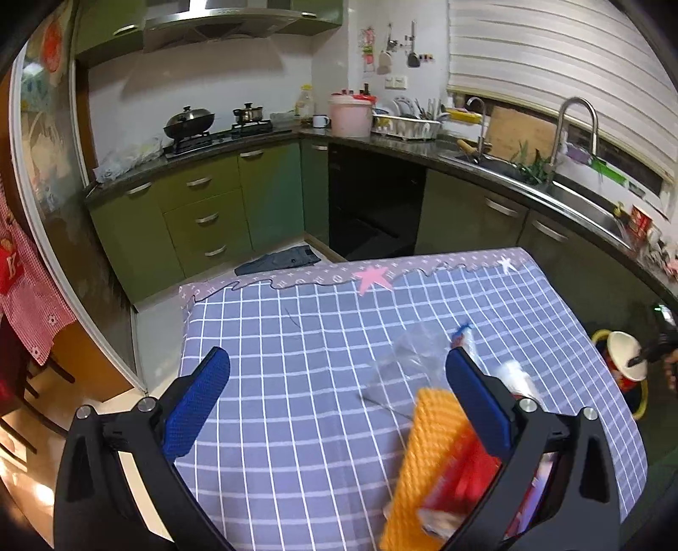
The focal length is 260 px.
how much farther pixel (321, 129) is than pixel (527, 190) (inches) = 29.8
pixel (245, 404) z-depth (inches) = 9.5
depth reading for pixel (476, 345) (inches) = 11.8
